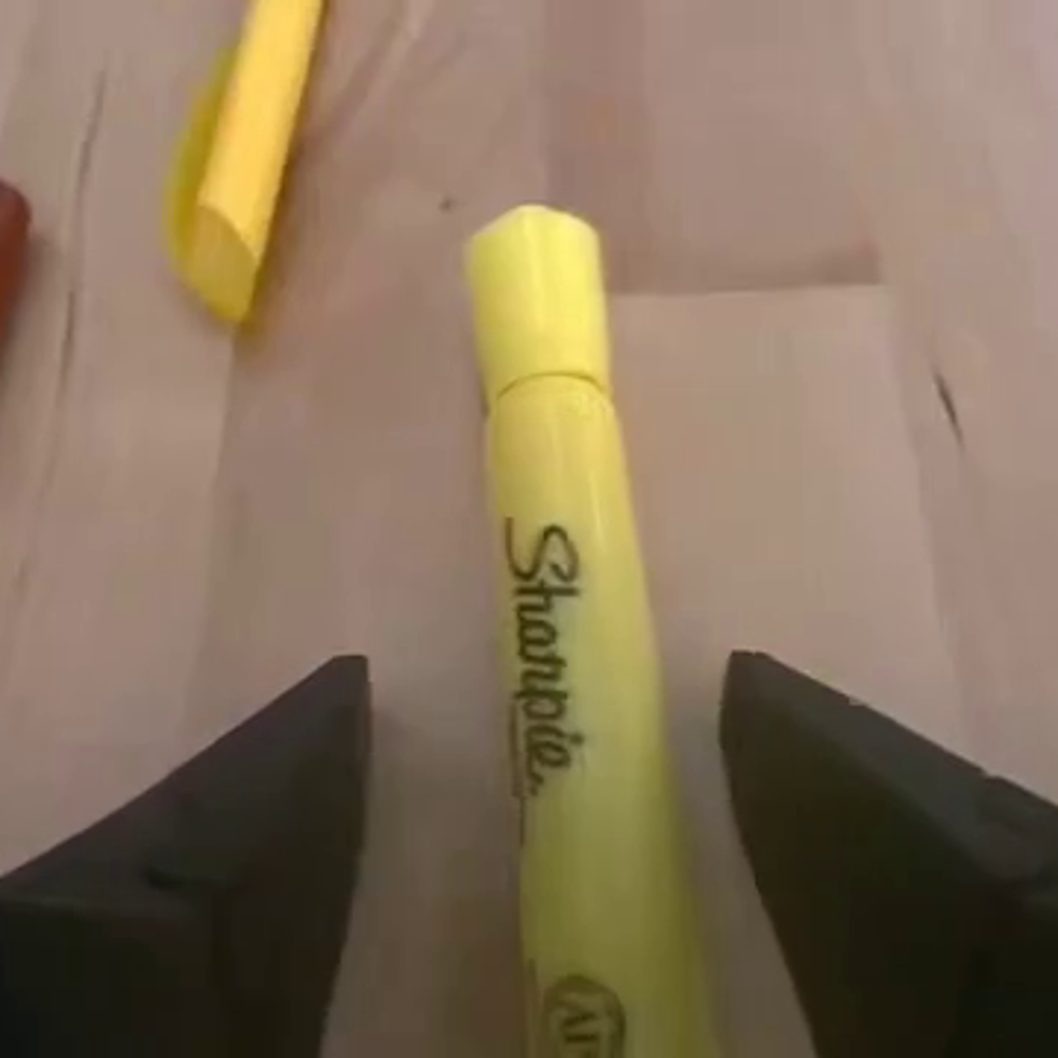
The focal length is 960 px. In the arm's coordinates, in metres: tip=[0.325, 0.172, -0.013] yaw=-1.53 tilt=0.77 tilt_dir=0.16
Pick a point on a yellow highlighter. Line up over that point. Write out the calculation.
Yellow highlighter: pixel (559, 615)
Where the gripper would land: (557, 696)
Offset right in the picture ≈ 0.001 m
Offset up in the picture ≈ 0.005 m
Picture right, in the arm's axes = (cos(yaw), sin(yaw)) = (cos(-1.53), sin(-1.53)) = (0.041, -0.999)
Picture up, in the arm's axes = (-sin(yaw), cos(yaw)) = (0.999, 0.041)
Move = offset right × picture right + offset up × picture up = 0.001 × (0.041, -0.999) + 0.005 × (0.999, 0.041) = (0.005, -0.001) m
Goal = tip + move = (0.325, 0.172) + (0.005, -0.001) = (0.330, 0.171) m
Length of the move = √(0.005² + (-0.001)²) = 0.005 m
Lined up already (within 0.02 m)? 0.005 < 0.02, so yes
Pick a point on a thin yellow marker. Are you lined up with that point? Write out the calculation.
Thin yellow marker: pixel (248, 148)
Where the gripper would land: (557, 696)
Offset right in the picture ≈ -0.042 m
Offset up in the picture ≈ 0.080 m
Picture right, in the arm's axes = (cos(yaw), sin(yaw)) = (cos(-1.53), sin(-1.53)) = (0.041, -0.999)
Picture up, in the arm's axes = (-sin(yaw), cos(yaw)) = (0.999, 0.041)
Move = offset right × picture right + offset up × picture up = -0.042 × (0.041, -0.999) + 0.080 × (0.999, 0.041) = (0.078, 0.045) m
Goal = tip + move = (0.325, 0.172) + (0.078, 0.045) = (0.403, 0.217) m
Length of the move = √(0.078² + 0.045²) = 0.090 m
Lined up (within 0.02 m)? 0.090 ≥ 0.02, so no
